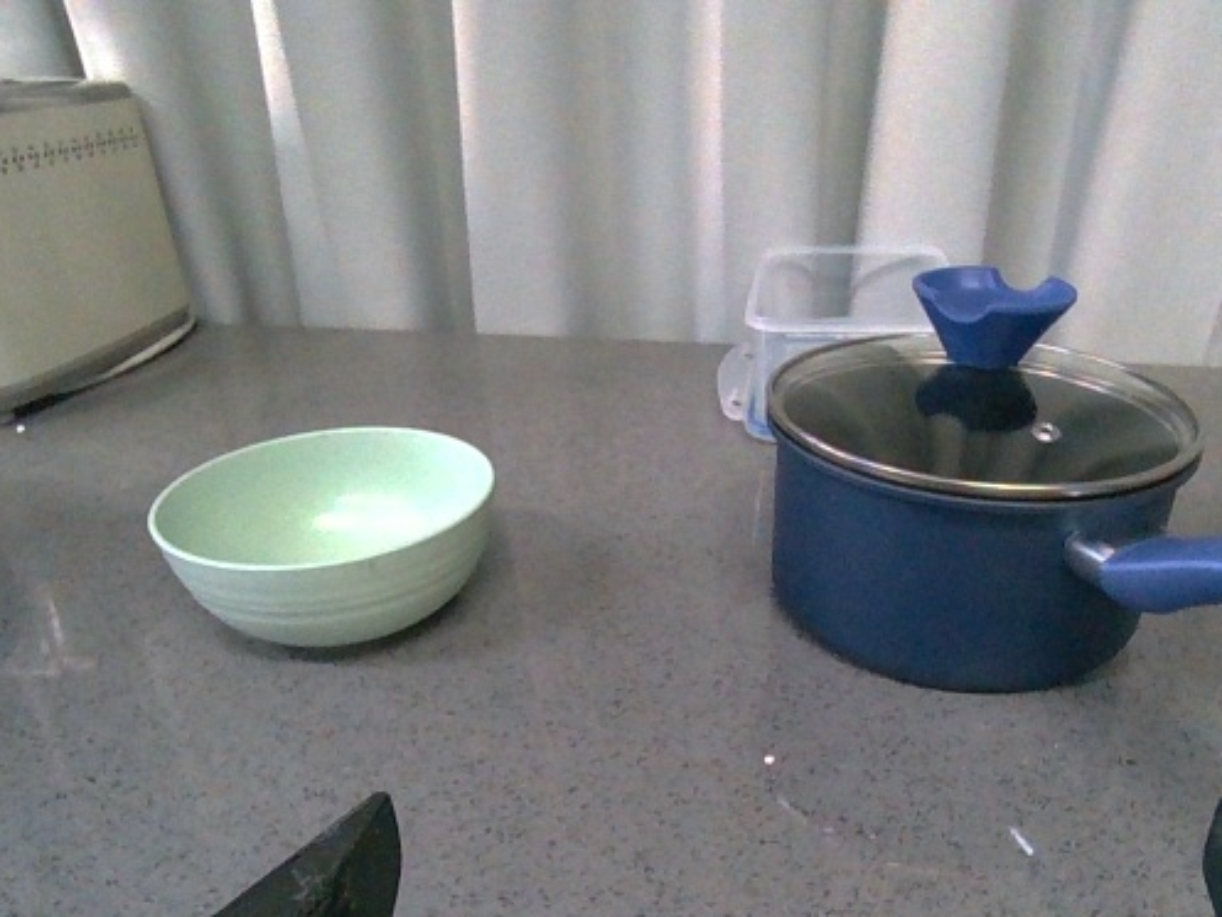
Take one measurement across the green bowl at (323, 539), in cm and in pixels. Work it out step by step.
Actual span ~ 12.6 cm
Edges: (153, 537), (485, 537)
Apparent span = 485 - 153 = 332 px
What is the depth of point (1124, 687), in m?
0.39
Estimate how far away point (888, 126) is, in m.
0.68
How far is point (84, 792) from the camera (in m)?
0.33
